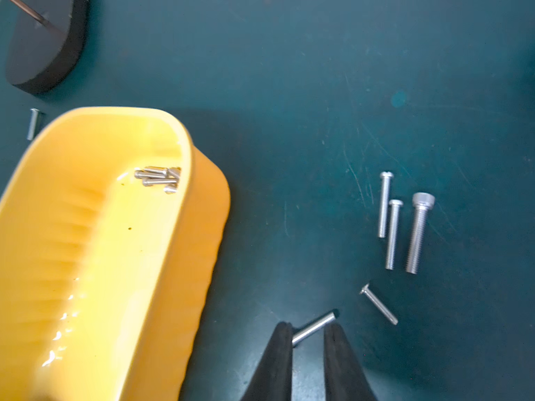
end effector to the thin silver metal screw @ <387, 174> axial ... 98 millimeters
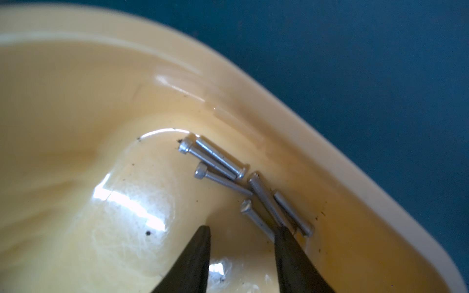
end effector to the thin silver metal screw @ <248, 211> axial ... 11 millimeters
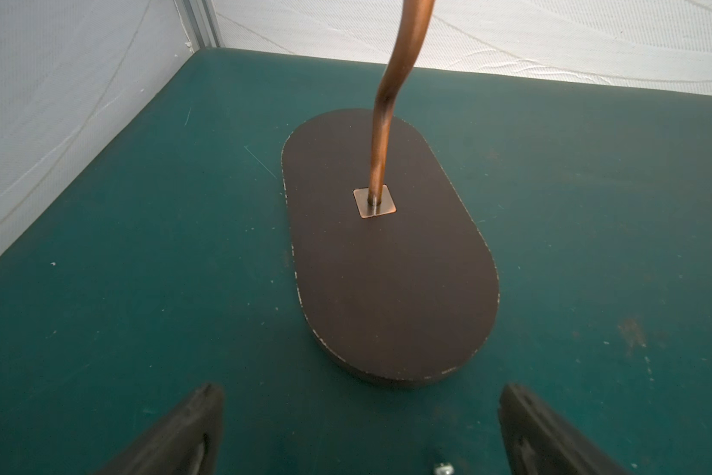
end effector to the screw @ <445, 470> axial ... 9 millimeters
